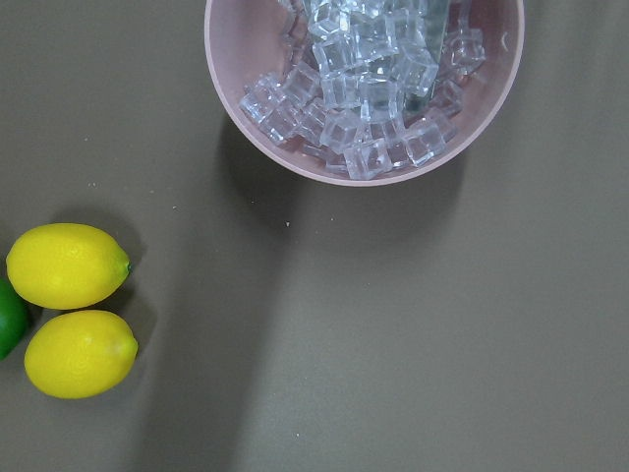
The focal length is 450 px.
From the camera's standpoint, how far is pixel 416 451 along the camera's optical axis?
1.217 feet

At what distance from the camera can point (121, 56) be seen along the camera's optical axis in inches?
15.22

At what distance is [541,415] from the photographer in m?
0.366

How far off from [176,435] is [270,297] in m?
0.141

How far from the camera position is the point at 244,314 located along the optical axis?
1.245 ft

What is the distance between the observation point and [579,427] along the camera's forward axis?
0.364 meters

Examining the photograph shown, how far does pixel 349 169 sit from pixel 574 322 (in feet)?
0.737

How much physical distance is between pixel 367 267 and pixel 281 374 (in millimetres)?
113

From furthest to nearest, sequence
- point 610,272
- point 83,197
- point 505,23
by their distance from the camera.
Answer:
point 83,197, point 610,272, point 505,23

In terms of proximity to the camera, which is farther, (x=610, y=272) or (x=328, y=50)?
(x=610, y=272)

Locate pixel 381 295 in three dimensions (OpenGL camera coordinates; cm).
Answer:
(5.4, -5.0, -37.3)

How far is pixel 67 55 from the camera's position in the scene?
38.9 centimetres

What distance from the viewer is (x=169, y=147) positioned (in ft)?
1.259

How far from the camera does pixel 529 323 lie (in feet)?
1.202

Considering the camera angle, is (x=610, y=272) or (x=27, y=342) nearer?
(x=610, y=272)

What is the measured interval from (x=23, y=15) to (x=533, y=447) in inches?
22.16

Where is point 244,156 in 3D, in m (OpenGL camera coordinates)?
(-0.060, 0.065, -0.380)

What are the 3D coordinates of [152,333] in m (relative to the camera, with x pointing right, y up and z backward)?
(-0.138, -0.084, -0.384)

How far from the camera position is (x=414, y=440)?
37.1 cm

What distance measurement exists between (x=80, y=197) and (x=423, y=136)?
0.288 metres

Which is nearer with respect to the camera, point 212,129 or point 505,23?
point 505,23

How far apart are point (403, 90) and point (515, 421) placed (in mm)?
275

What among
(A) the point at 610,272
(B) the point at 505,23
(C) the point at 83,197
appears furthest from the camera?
(C) the point at 83,197
